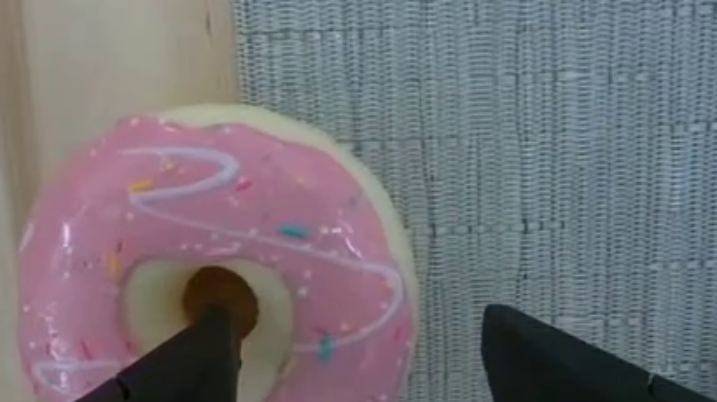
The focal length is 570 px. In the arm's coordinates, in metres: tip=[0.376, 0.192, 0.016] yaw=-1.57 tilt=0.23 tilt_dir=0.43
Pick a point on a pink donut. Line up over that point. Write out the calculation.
Pink donut: at (214, 296)
Spot straight below the gripper: (362, 325)
Offset right in the image ≈ -0.029 m
Offset up in the image ≈ 0.005 m
Image right, in the arm's axes = (cos(yaw), sin(yaw)) = (cos(-1.57), sin(-1.57)) = (0.001, -1.000)
Image up, in the arm's axes = (-sin(yaw), cos(yaw)) = (1.000, 0.001)
Move = offset right × image right + offset up × image up = -0.029 × (0.001, -1.000) + 0.005 × (1.000, 0.001) = (0.005, 0.029) m
Target = tip + move = (0.376, 0.192) + (0.005, 0.029) = (0.381, 0.221) m
Length of the move = √(0.005² + 0.029²) = 0.029 m
Already lined up (within 0.02 m)? 0.029 ≥ 0.02, so no
